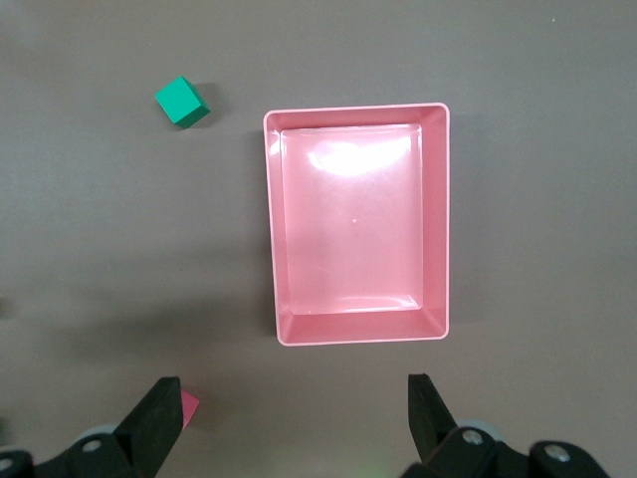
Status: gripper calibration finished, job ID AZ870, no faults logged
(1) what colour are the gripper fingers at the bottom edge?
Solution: Black
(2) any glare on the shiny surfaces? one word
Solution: Yes
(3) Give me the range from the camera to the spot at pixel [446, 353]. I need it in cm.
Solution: ~65.0 centimeters
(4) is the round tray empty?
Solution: It's empty, but rectangular, not round
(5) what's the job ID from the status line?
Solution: AZ870
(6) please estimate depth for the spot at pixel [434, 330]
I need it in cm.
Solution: ~56.2 centimeters
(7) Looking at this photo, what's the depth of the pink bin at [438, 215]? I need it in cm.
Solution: ~55.4 centimeters
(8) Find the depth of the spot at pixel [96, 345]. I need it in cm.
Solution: ~65.0 centimeters
